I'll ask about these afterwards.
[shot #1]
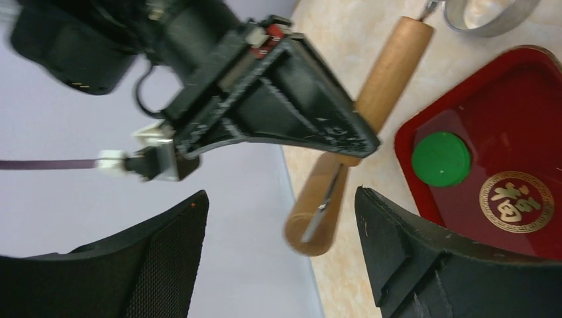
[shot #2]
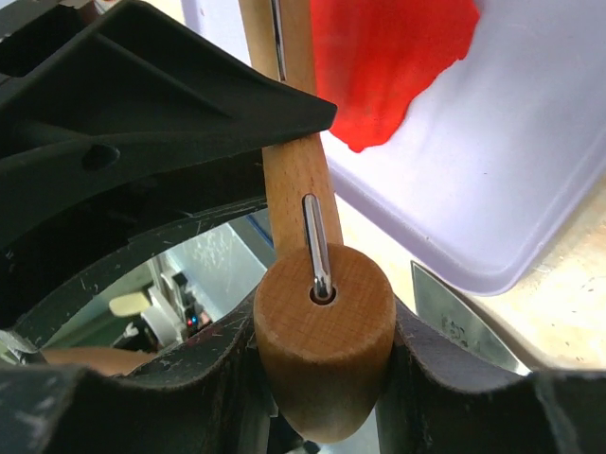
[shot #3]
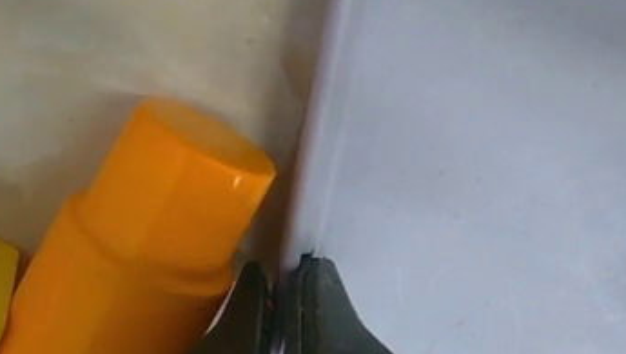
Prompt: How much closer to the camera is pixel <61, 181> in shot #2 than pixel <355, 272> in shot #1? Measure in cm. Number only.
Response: 32.4

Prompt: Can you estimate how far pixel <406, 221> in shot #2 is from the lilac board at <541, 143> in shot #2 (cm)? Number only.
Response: 10.7

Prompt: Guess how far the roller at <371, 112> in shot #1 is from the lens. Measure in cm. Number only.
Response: 16.2

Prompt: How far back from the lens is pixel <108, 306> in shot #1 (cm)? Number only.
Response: 6.5

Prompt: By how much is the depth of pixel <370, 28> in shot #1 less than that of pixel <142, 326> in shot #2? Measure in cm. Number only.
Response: 72.7

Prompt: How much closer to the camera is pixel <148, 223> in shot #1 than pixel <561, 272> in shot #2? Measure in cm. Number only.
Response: 9.6

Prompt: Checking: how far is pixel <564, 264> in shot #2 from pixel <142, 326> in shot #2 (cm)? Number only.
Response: 113.3

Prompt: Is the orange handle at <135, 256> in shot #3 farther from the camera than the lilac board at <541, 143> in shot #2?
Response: no

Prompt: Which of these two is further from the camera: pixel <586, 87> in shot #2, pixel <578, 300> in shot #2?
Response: pixel <578, 300> in shot #2

